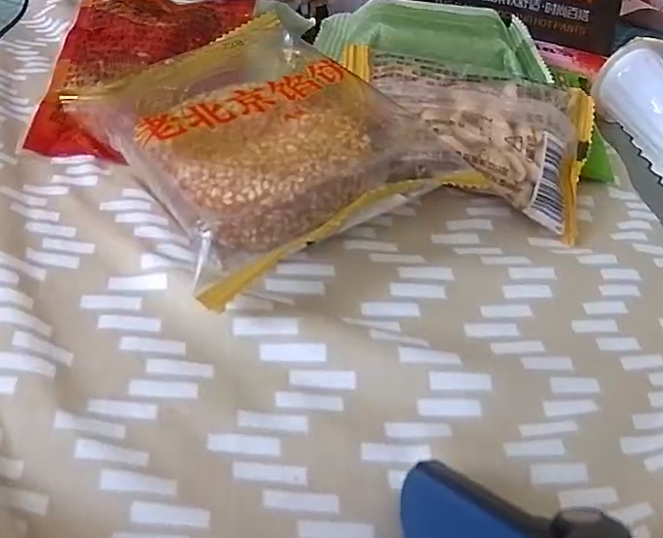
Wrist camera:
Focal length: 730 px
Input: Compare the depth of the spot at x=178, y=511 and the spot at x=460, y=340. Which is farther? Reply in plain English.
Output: For the spot at x=178, y=511 versus the spot at x=460, y=340, the deeper object is the spot at x=460, y=340.
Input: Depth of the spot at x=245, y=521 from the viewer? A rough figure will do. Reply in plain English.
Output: Relative to the camera, the spot at x=245, y=521 sits at a depth of 141 millimeters.
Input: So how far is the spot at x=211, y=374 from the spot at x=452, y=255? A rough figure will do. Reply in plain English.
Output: The straight-line distance between the spot at x=211, y=374 and the spot at x=452, y=255 is 85 millimeters.
